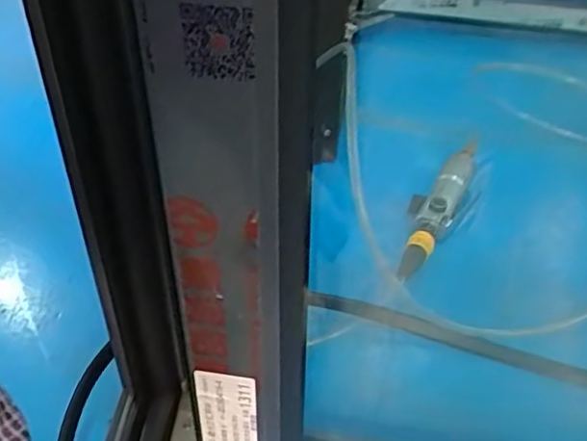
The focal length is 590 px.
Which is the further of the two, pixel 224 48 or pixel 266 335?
pixel 266 335

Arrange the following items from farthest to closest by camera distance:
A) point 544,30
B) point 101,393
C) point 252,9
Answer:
1. point 544,30
2. point 101,393
3. point 252,9

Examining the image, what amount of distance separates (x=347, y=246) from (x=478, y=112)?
37.6cm

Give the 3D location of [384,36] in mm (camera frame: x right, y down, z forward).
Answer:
(182, -370, 1185)

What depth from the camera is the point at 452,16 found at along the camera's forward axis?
44.85 inches

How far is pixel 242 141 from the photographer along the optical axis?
19.8 cm

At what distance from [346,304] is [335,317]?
0.052 ft

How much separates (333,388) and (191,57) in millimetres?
403

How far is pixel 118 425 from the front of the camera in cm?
44.3

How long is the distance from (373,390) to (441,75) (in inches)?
28.94

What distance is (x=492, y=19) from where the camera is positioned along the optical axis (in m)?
1.114

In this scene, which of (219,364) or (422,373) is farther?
(422,373)

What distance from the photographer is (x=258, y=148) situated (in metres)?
0.199

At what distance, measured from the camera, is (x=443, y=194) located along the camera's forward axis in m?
0.650

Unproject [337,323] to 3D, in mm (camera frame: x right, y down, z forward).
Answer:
(40, 94, 543)

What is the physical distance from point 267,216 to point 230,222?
0.016m

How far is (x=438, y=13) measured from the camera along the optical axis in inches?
45.16

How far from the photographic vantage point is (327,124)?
0.760 m

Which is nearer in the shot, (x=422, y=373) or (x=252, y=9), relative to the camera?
(x=252, y=9)

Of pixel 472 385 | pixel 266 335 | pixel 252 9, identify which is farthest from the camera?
pixel 472 385

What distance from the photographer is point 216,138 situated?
199 mm

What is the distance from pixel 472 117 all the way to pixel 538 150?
116mm

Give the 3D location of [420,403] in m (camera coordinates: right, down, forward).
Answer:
(0.112, 0.162, 0.522)
